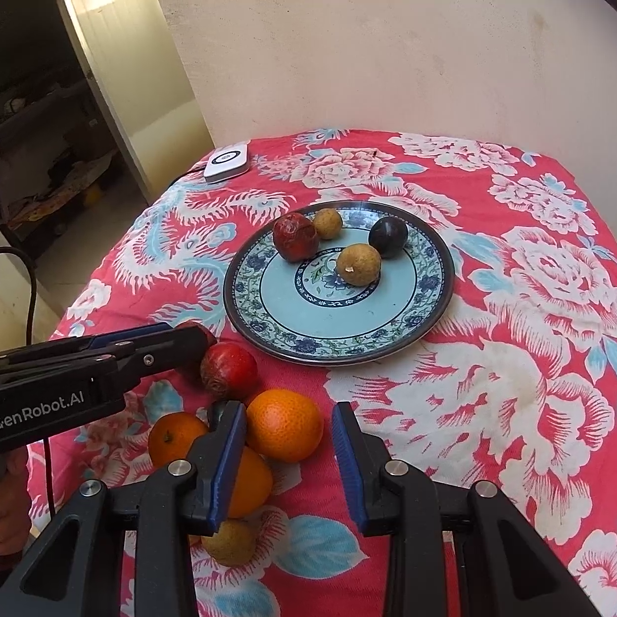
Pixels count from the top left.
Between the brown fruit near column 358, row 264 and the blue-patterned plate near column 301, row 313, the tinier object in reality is the brown fruit.
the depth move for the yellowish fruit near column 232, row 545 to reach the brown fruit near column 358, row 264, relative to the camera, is farther
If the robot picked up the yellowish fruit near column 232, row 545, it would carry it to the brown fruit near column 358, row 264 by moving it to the right in the frame.
